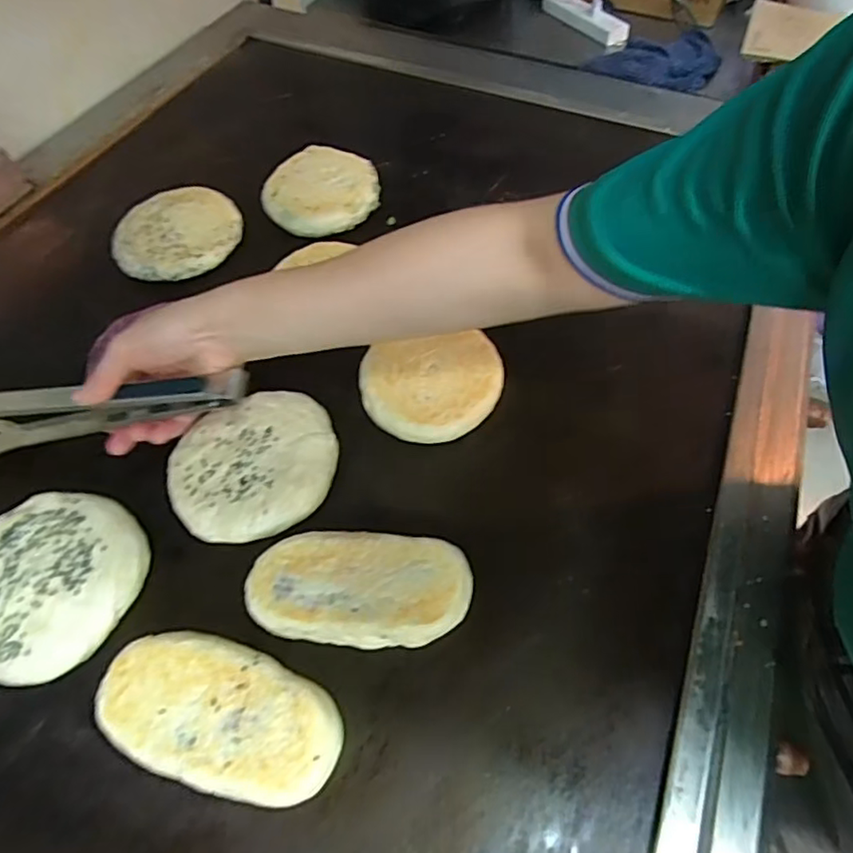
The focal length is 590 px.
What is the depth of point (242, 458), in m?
0.439
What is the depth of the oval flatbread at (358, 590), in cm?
39.5
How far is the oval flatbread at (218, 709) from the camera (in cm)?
35.5
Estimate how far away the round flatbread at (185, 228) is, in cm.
59.5
